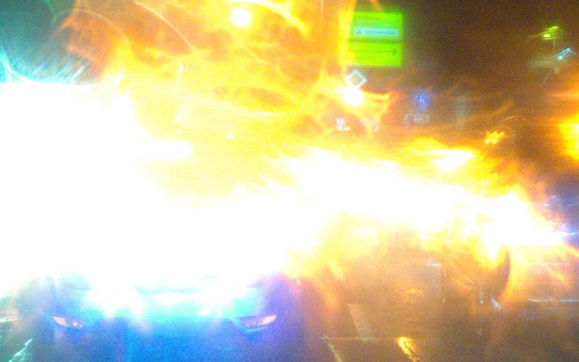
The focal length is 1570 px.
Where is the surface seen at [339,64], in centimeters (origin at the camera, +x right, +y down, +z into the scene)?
(178, -408, 5555)

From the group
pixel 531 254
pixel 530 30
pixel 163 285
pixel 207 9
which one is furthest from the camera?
pixel 530 30

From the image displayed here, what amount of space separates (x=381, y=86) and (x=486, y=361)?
44994 millimetres

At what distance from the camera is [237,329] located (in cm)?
955

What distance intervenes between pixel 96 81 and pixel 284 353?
66.2 feet

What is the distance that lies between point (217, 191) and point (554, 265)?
2551 millimetres

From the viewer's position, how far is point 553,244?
10764 millimetres

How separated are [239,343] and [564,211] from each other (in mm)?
2613

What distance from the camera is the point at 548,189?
35.4 feet

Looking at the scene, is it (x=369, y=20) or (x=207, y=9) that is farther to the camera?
(x=369, y=20)

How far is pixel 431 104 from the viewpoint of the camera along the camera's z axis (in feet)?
169

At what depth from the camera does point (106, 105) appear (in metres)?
29.3

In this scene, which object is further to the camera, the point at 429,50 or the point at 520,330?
the point at 429,50

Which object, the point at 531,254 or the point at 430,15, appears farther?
the point at 430,15

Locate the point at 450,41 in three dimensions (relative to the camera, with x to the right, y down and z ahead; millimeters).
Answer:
(5671, -4902, 55403)

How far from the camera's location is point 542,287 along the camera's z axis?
10808mm

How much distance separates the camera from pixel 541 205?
10.8 metres

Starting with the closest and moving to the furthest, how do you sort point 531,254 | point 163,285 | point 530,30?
1. point 163,285
2. point 531,254
3. point 530,30

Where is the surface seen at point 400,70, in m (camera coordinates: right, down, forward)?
(3.91, -3.87, 55.56)

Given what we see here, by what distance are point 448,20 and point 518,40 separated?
2.54 meters

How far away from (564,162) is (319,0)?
4509 cm

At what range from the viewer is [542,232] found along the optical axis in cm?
1080

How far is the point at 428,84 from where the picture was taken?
5165 cm
